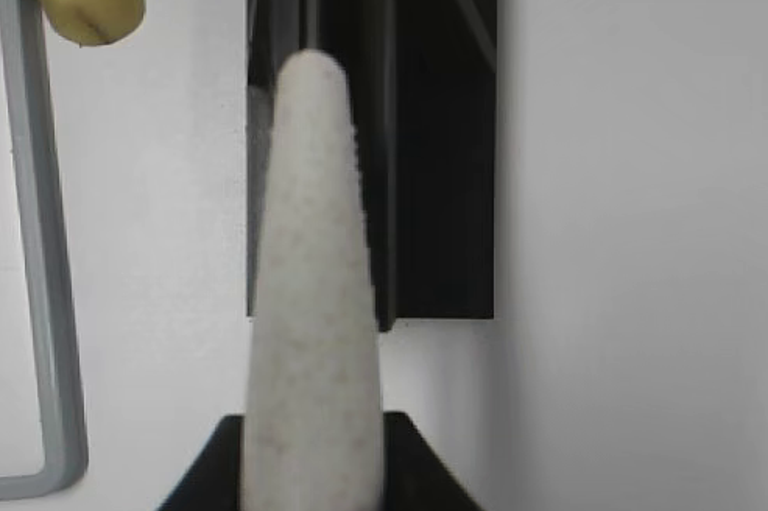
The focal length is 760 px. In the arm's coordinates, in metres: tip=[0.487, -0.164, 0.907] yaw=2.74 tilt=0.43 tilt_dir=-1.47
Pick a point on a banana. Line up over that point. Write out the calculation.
Banana: pixel (94, 8)
Going straight down, the gripper lands at: (316, 478)
Gap right in the image ≈ -0.097 m
Gap up in the image ≈ 0.120 m
Image right, in the arm's axes = (cos(yaw), sin(yaw)) = (cos(2.74), sin(2.74)) = (-0.920, 0.391)
Image up, in the arm's axes = (-sin(yaw), cos(yaw)) = (-0.391, -0.920)
Move = gap right · image right + gap up · image up = -0.097 · (-0.920, 0.391) + 0.120 · (-0.391, -0.920) = (0.042, -0.148) m
Target = tip + move = (0.487, -0.164) + (0.042, -0.148) = (0.529, -0.312) m
Length of the move = √(0.042² + (-0.148)²) = 0.154 m
Lined up before moving (within 0.02 m)? 0.154 ≥ 0.02, so no
